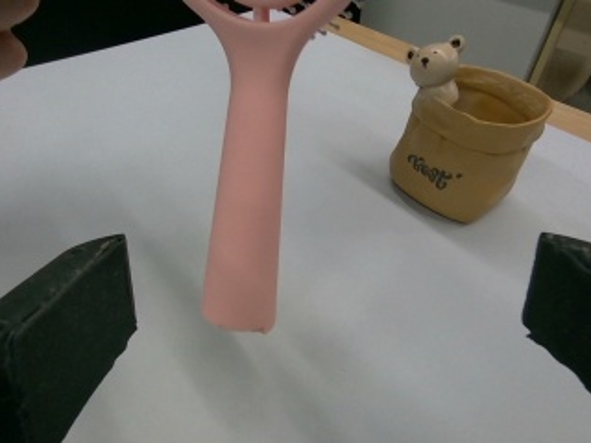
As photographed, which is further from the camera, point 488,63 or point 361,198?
point 488,63

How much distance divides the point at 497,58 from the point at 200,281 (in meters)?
1.463

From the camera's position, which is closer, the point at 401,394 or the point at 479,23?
the point at 401,394

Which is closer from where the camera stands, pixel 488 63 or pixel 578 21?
pixel 578 21

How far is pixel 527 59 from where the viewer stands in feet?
4.273

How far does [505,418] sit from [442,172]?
13.9cm

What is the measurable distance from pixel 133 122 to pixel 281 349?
26.3 centimetres

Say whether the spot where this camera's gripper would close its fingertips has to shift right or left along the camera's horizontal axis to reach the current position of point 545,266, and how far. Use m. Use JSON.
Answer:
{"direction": "right", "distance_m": 0.044}

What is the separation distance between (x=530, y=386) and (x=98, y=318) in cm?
20.0

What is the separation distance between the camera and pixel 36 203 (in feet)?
0.933

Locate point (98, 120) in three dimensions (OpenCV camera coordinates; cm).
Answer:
(-18.1, -9.3, 36.6)

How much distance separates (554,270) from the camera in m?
0.081

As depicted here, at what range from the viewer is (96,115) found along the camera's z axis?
1.223 ft

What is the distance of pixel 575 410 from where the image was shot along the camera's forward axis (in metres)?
0.185

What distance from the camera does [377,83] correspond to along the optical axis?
0.420m

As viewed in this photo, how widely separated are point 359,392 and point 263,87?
14.5 centimetres

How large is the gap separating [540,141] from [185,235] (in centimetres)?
30.5

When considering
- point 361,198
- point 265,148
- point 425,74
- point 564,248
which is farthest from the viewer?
point 361,198

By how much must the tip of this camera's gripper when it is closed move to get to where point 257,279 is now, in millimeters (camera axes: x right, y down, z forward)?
(-21, 15, 33)

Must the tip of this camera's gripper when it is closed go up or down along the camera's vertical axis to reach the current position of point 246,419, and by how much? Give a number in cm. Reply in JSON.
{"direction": "down", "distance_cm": 8.4}

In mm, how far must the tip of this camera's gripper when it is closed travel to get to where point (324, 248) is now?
145

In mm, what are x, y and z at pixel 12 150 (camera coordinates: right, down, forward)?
(-237, -59, 330)

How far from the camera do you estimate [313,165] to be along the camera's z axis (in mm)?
320

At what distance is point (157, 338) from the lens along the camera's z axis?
8.28 inches

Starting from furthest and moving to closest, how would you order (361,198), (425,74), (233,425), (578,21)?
1. (578,21)
2. (361,198)
3. (425,74)
4. (233,425)

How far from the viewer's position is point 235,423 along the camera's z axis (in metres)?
0.181

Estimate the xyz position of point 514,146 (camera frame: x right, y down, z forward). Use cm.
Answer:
(12.5, -4.3, 23.0)
